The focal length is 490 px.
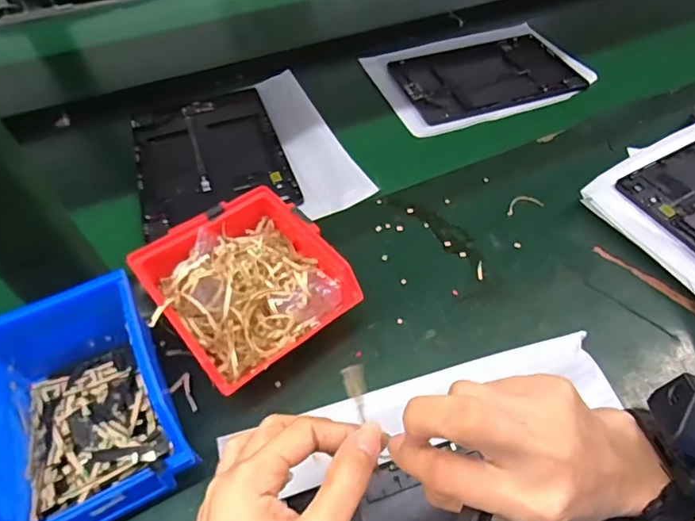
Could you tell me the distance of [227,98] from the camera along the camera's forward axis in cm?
65.4

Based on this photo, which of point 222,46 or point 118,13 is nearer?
point 118,13

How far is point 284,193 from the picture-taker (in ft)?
1.75

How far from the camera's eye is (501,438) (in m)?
0.18

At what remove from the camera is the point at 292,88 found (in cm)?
64.4

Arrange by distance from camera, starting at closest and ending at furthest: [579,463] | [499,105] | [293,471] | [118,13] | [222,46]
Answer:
[579,463] < [293,471] < [499,105] < [118,13] < [222,46]

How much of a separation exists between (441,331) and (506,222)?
0.14 meters

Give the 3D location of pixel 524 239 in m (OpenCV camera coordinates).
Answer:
(0.171, -0.021, 0.458)

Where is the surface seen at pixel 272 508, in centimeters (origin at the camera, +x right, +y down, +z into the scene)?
(-3.0, 10.3, 21.6)

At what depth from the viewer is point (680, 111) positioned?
0.55m

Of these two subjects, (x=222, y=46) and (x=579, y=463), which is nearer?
(x=579, y=463)

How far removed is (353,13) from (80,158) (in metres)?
0.61

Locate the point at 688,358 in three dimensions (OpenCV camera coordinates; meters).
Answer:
(0.275, 0.079, 0.367)

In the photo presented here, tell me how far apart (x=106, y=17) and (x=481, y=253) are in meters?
0.84

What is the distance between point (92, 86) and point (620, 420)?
1011 mm

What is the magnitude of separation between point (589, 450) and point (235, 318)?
0.27m

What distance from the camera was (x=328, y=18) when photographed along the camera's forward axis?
1061 mm

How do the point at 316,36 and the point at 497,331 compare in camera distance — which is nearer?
the point at 497,331

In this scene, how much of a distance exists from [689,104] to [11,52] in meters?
1.01

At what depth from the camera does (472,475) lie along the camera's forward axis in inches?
8.00

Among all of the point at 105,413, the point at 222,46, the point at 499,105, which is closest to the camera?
the point at 105,413

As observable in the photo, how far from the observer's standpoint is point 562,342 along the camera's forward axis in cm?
36.5

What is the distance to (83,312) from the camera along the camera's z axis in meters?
0.41
